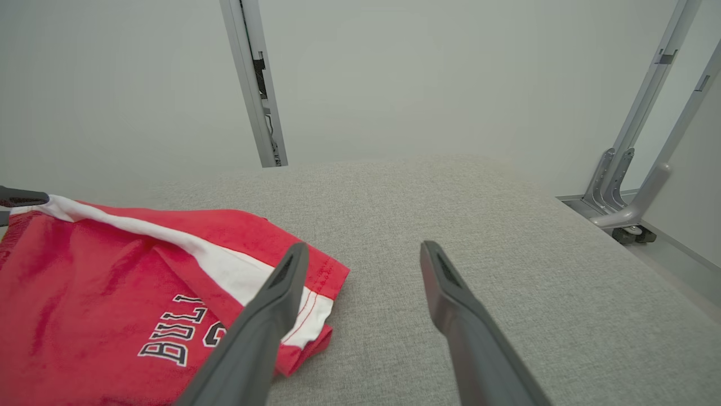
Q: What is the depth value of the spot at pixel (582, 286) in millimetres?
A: I'd say 212 millimeters.
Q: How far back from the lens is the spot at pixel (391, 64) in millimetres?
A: 620 millimeters from the camera.
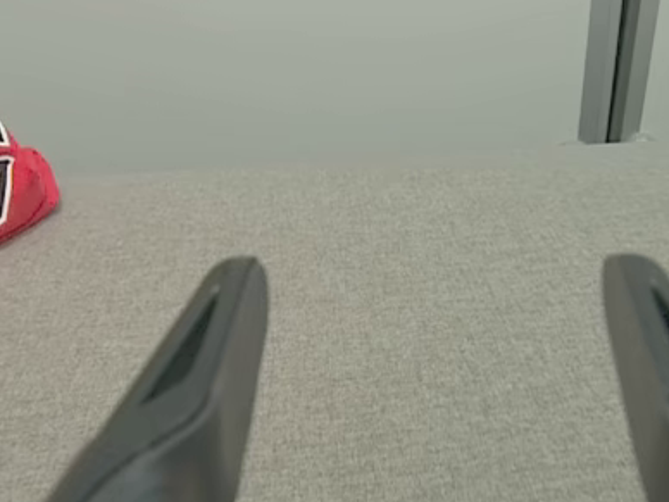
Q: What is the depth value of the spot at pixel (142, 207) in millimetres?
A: I'd say 429 millimeters.
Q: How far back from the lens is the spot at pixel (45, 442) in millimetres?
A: 283 millimeters from the camera.
